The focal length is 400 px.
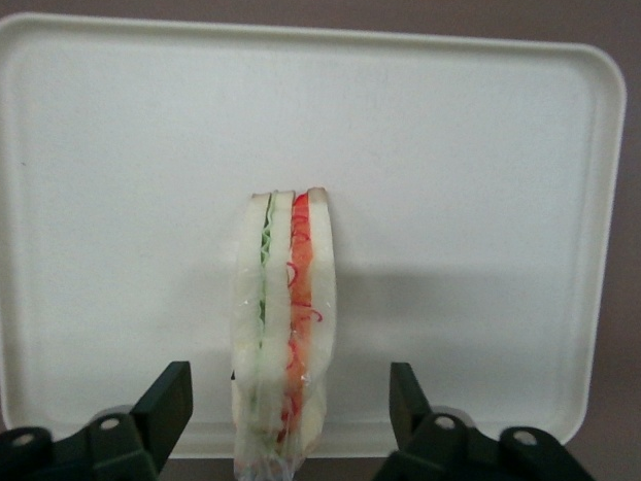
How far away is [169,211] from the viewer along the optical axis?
0.241 m

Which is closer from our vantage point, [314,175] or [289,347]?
[289,347]

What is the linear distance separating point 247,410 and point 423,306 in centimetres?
13.8

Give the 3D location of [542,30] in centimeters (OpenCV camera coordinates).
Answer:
(13.3, -12.6, 23.8)

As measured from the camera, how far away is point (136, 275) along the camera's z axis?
24.5 cm

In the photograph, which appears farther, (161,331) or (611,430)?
(611,430)

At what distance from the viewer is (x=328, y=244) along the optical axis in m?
0.211

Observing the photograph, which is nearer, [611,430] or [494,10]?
[494,10]

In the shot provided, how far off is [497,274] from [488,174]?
6.4cm

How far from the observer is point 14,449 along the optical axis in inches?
3.82

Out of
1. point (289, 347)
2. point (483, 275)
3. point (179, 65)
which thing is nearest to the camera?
point (289, 347)

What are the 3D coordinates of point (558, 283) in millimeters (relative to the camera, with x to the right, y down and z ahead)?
(155, 28, 258)

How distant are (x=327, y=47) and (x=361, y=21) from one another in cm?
2.5

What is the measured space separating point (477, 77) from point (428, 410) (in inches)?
7.98

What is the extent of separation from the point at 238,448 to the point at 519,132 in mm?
232

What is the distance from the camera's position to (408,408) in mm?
117

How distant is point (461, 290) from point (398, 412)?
5.58 inches

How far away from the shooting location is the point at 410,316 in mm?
255

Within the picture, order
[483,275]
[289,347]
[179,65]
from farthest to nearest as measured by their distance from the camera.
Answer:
[483,275], [179,65], [289,347]

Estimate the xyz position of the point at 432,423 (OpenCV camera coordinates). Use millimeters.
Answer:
(30, 50, 107)

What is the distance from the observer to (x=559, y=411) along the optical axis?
0.270 meters

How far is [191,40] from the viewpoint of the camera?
0.230 meters

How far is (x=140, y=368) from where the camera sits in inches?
9.92
